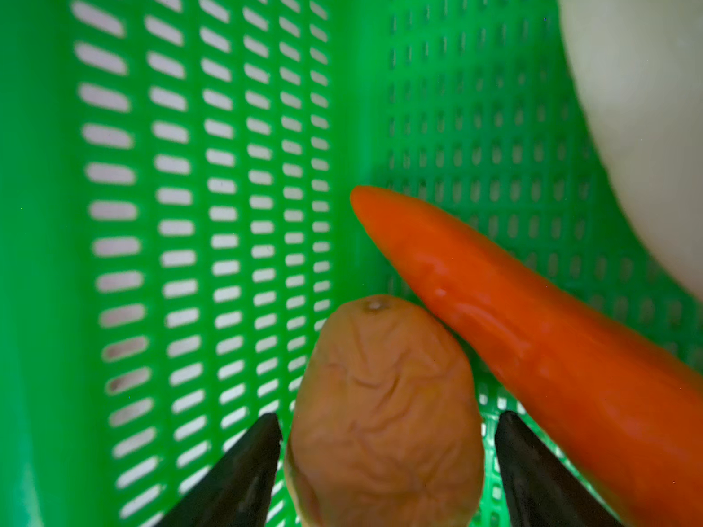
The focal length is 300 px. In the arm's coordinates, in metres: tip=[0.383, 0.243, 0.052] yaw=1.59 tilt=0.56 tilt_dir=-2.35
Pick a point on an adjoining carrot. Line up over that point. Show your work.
Adjoining carrot: at (533, 343)
Spot straight below the gripper: (384, 427)
Error right in the picture ≈ 0.041 m
Error up in the picture ≈ 0.030 m
Picture right, in the arm's axes = (cos(yaw), sin(yaw)) = (cos(1.59), sin(1.59)) = (-0.019, 1.000)
Picture up, in the arm's axes = (-sin(yaw), cos(yaw)) = (-1.000, -0.019)
Move = error right × picture right + error up × picture up = 0.041 × (-0.019, 1.000) + 0.030 × (-1.000, -0.019) = (-0.031, 0.040) m
Target = tip + move = (0.383, 0.243) + (-0.031, 0.040) = (0.352, 0.283) m
Length of the move = √((-0.031)² + 0.040²) = 0.051 m
Lined up before the move (within 0.02 m)? 0.051 ≥ 0.02, so no
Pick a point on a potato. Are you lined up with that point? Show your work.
Potato: at (379, 361)
Spot straight below the gripper: (384, 427)
Error right in the picture ≈ 0.002 m
Error up in the picture ≈ 0.024 m
Picture right, in the arm's axes = (cos(yaw), sin(yaw)) = (cos(1.59), sin(1.59)) = (-0.019, 1.000)
Picture up, in the arm's axes = (-sin(yaw), cos(yaw)) = (-1.000, -0.019)
Move = error right × picture right + error up × picture up = 0.002 × (-0.019, 1.000) + 0.024 × (-1.000, -0.019) = (-0.024, 0.002) m
Target = tip + move = (0.383, 0.243) + (-0.024, 0.002) = (0.359, 0.245) m
Length of the move = √((-0.024)² + 0.002²) = 0.024 m
Lined up (within 0.02 m)? 0.024 ≥ 0.02, so no
